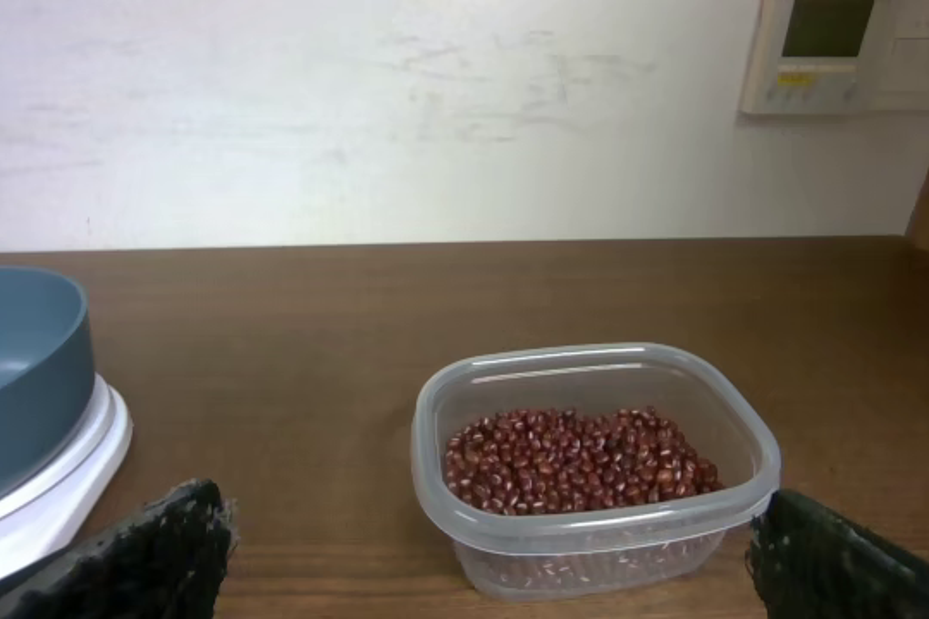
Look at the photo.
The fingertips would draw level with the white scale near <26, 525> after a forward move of 0.124 metres.
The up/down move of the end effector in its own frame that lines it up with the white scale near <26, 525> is 0.133 metres down.
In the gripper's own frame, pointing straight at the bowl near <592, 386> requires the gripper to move down.
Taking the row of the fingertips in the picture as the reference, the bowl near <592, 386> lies above it.
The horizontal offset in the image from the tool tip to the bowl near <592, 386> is 0.052 metres to the right.
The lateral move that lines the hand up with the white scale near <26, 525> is 0.226 metres to the left.
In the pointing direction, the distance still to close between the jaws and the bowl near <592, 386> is 0.195 metres.
